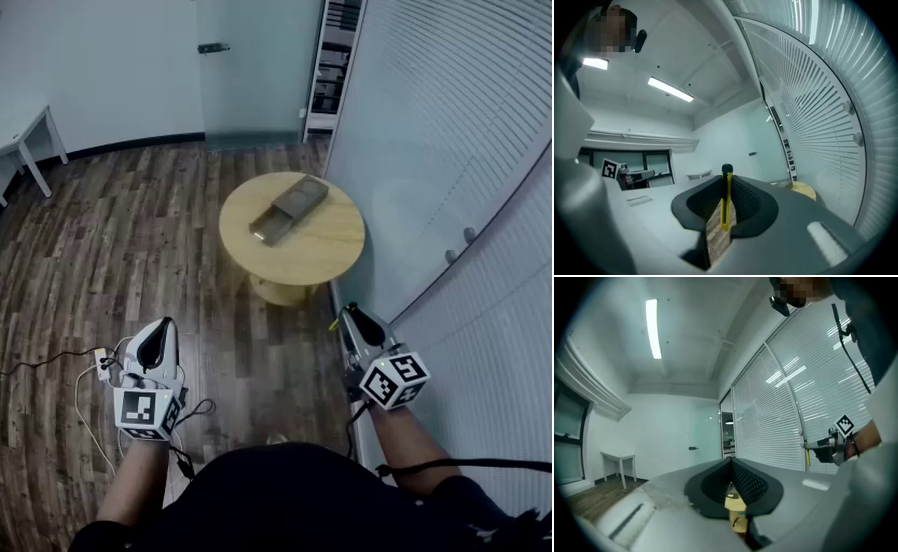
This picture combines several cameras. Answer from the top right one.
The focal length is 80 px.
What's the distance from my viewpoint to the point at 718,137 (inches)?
108in
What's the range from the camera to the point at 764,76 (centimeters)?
104cm
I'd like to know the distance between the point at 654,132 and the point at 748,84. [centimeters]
352cm
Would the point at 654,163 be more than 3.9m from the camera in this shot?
No
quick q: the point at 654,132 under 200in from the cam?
Yes
